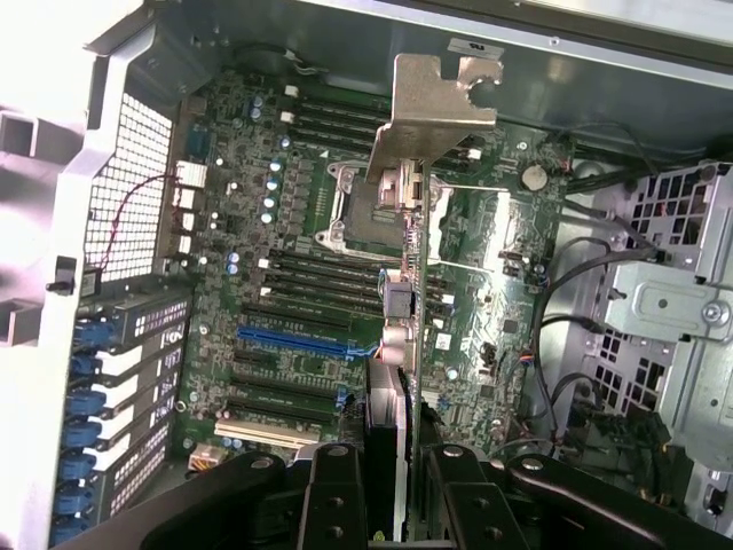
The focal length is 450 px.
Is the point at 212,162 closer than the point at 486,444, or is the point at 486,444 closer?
the point at 212,162

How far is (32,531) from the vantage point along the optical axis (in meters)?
0.230

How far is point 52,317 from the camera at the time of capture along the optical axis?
0.220 m

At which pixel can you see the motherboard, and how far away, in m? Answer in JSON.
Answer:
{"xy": [263, 229], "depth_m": 0.365}

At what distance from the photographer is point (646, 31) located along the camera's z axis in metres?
0.211

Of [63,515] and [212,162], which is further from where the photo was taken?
[212,162]

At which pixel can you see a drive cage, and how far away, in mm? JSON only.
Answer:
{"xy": [675, 298], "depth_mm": 290}

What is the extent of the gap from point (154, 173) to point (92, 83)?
86 millimetres

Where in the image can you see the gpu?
(408,311)

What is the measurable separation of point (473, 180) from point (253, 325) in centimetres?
21.4

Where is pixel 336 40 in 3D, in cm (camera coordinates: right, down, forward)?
(-1.7, -14.2, 26.6)

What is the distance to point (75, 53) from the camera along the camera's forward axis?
36.9 cm

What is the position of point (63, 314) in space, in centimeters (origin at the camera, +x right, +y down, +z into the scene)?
(-14.9, 1.7, 22.0)

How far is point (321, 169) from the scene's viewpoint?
1.183 feet

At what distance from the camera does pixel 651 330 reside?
0.293 m

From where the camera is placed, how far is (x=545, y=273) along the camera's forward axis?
36.8 centimetres

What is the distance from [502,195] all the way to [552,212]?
74 mm

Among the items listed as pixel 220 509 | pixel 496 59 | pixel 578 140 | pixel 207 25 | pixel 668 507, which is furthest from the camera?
pixel 578 140

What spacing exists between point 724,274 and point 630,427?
0.385 feet

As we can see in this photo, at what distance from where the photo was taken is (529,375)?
385 millimetres
